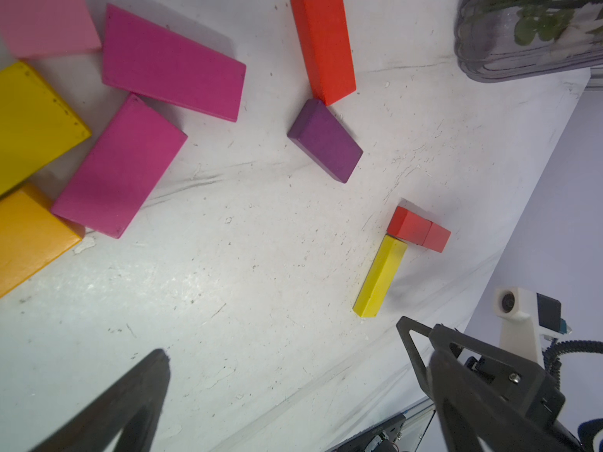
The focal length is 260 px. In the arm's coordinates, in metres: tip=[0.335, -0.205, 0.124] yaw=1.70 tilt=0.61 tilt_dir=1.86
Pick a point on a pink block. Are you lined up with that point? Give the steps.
Pink block: at (159, 65)
Going straight down, the gripper lands at: (213, 247)
Gap right in the picture: about -0.017 m
Gap up in the picture: about 0.098 m
Picture right, in the arm's axes = (cos(yaw), sin(yaw)) = (cos(1.70), sin(1.70)) = (-0.129, 0.992)
Picture up, in the arm's axes = (-sin(yaw), cos(yaw)) = (-0.992, -0.129)
Move = gap right * picture right + gap up * picture up = -0.017 * (-0.129, 0.992) + 0.098 * (-0.992, -0.129) = (-0.095, -0.030) m
Goal = tip + move = (0.335, -0.205) + (-0.095, -0.030) = (0.240, -0.235) m
Distance to move = sqrt((-0.095)^2 + (-0.030)^2) = 0.100 m
Lined up (within 0.02 m)? 0.100 >= 0.02, so no
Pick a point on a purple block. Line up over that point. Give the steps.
Purple block: at (319, 135)
Going straight down, the gripper lands at: (213, 247)
Gap right in the picture: about 0.075 m
Gap up in the picture: about 0.064 m
Picture right, in the arm's axes = (cos(yaw), sin(yaw)) = (cos(1.70), sin(1.70)) = (-0.129, 0.992)
Picture up, in the arm's axes = (-sin(yaw), cos(yaw)) = (-0.992, -0.129)
Move = gap right * picture right + gap up * picture up = 0.075 * (-0.129, 0.992) + 0.064 * (-0.992, -0.129) = (-0.073, 0.066) m
Goal = tip + move = (0.335, -0.205) + (-0.073, 0.066) = (0.262, -0.139) m
Distance to move = sqrt((-0.073)^2 + 0.066^2) = 0.098 m
Lined up before the move (within 0.02 m)? 0.098 >= 0.02, so no
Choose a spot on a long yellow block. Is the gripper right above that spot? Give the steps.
Long yellow block: at (389, 257)
Going straight down, the gripper lands at: (213, 247)
Gap right in the picture: about 0.176 m
Gap up in the picture: about -0.060 m
Picture right, in the arm's axes = (cos(yaw), sin(yaw)) = (cos(1.70), sin(1.70)) = (-0.129, 0.992)
Picture up, in the arm's axes = (-sin(yaw), cos(yaw)) = (-0.992, -0.129)
Move = gap right * picture right + gap up * picture up = 0.176 * (-0.129, 0.992) + (-0.060) * (-0.992, -0.129) = (0.037, 0.182) m
Goal = tip + move = (0.335, -0.205) + (0.037, 0.182) = (0.372, -0.023) m
Distance to move = sqrt(0.037^2 + 0.182^2) = 0.186 m
Lined up (within 0.02 m)? 0.186 >= 0.02, so no
